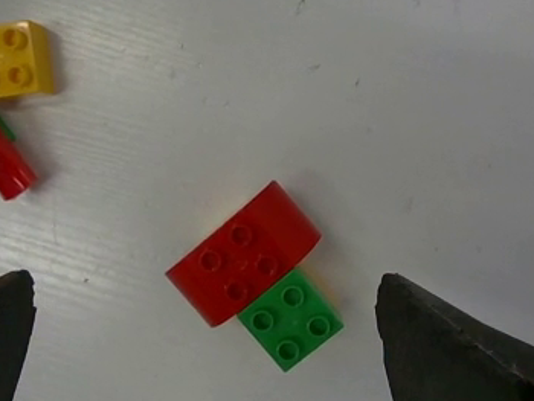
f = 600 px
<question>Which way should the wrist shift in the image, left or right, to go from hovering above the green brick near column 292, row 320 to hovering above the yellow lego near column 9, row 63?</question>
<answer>Left</answer>
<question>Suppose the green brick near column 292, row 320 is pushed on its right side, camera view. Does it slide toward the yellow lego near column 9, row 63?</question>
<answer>Yes</answer>
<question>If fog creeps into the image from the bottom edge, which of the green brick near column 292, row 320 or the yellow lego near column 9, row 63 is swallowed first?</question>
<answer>The green brick</answer>
